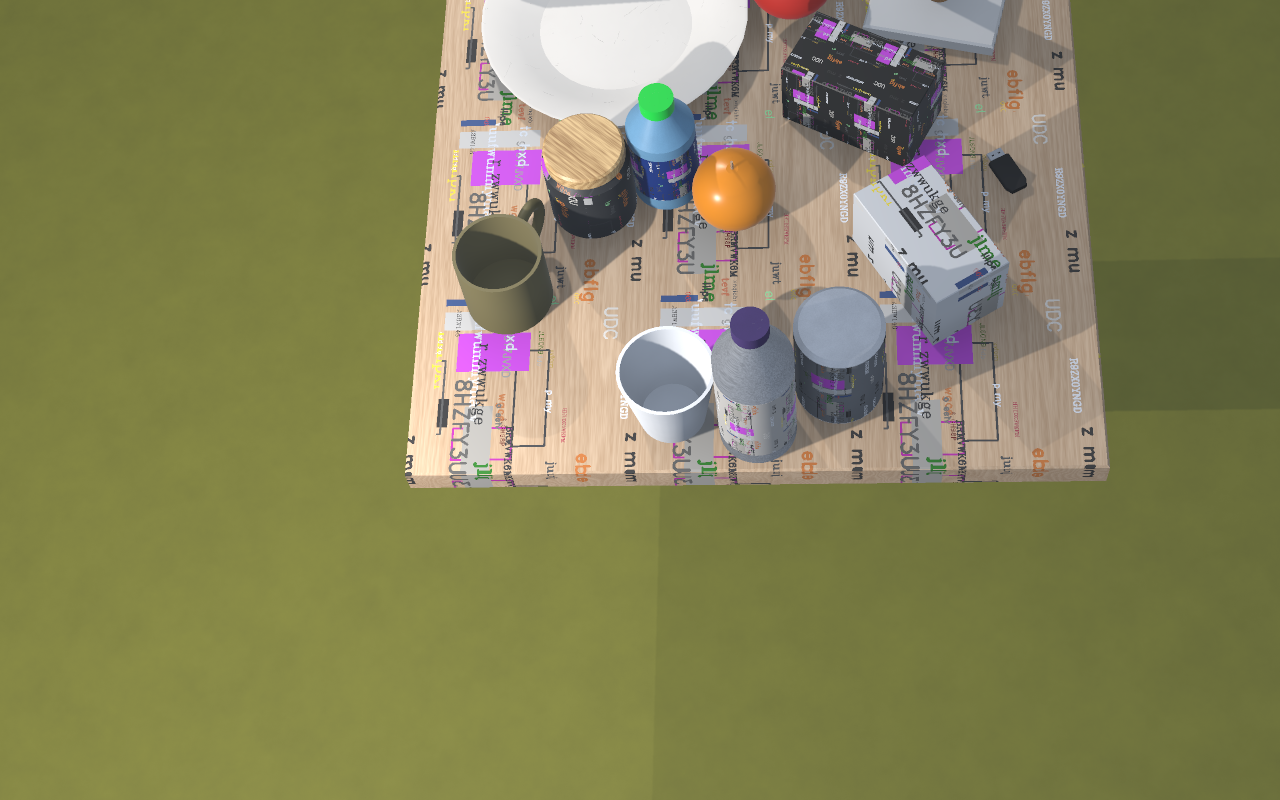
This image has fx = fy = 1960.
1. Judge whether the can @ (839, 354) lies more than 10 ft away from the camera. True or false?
false
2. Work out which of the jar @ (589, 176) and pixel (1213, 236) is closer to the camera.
the jar @ (589, 176)
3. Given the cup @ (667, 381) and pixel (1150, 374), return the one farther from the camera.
pixel (1150, 374)
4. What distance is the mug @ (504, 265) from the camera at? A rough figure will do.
6 ft
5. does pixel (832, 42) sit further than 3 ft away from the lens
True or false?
true
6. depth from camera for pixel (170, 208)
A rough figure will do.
9 ft
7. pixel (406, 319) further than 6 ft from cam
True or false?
true
